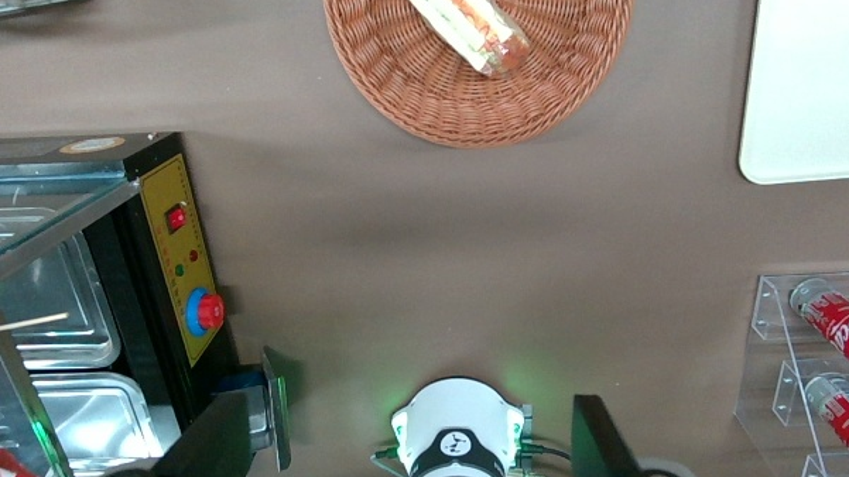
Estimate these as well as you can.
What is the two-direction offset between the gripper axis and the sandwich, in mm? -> right: 17 mm, up: 189 mm
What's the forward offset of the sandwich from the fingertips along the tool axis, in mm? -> 350 mm
